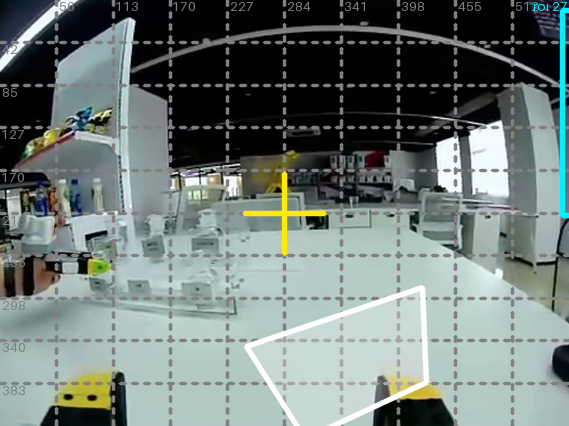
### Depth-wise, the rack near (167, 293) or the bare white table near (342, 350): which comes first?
bare white table

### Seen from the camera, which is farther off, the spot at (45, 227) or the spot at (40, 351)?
spot at (45, 227)

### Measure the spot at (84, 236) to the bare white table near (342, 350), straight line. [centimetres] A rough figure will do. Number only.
110

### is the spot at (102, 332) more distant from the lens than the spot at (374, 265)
Nope

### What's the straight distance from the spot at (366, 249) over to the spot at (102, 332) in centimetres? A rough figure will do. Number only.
72

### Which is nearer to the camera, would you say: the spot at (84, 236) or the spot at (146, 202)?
spot at (84, 236)

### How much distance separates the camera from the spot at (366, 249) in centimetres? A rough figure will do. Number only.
79

